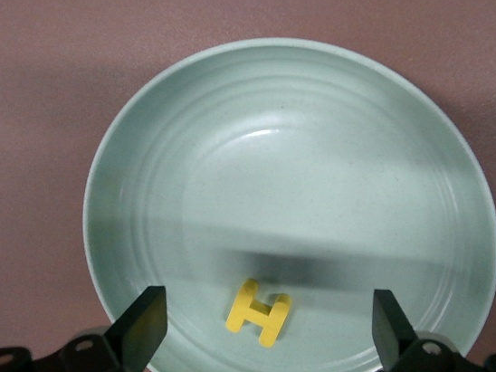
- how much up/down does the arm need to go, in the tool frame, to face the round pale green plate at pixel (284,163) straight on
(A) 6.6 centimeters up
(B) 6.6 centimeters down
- (A)
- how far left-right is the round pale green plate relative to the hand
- 0.6 centimeters to the right.
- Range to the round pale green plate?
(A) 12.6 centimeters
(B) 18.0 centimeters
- (B)
